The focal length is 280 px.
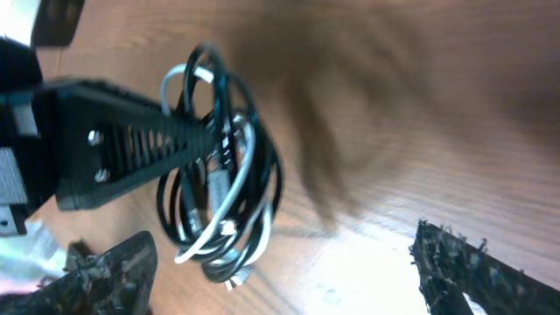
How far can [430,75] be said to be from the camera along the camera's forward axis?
0.612ft

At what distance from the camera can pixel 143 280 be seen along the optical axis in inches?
3.63

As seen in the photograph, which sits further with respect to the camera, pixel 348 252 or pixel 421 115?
pixel 348 252

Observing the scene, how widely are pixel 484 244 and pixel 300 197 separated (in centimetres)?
12.9

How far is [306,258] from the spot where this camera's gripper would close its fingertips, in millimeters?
149

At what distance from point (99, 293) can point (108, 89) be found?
119 millimetres

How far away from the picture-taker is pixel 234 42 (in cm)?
31.3

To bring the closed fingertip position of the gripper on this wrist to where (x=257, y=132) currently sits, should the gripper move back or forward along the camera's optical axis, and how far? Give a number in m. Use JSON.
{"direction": "forward", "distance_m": 0.064}

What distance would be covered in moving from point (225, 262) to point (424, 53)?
0.613 ft

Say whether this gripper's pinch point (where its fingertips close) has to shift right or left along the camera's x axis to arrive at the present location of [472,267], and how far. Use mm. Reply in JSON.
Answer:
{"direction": "right", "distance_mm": 49}

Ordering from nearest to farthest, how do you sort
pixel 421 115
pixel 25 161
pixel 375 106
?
pixel 25 161
pixel 421 115
pixel 375 106

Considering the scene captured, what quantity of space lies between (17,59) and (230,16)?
0.738ft

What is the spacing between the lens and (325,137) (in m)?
0.23

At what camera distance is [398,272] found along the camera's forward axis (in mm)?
189

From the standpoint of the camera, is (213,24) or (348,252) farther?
(213,24)

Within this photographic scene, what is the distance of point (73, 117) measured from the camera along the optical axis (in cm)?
13.6

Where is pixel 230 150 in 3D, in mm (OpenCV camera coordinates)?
(-27, -3, 162)

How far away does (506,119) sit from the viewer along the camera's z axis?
0.525ft

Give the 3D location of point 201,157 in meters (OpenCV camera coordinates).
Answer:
(-0.046, 0.001, 0.174)

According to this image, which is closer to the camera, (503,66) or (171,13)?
(503,66)

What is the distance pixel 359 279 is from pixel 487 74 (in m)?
0.16

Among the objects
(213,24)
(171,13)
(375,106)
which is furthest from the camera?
(171,13)

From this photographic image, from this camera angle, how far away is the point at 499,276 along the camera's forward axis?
0.206 feet

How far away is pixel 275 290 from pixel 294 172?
105 millimetres

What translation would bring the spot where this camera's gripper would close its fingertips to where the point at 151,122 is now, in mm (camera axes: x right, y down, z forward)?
(-69, -54, 60)

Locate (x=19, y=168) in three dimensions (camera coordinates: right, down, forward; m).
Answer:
(-0.109, 0.005, 0.119)

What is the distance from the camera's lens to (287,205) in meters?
0.25
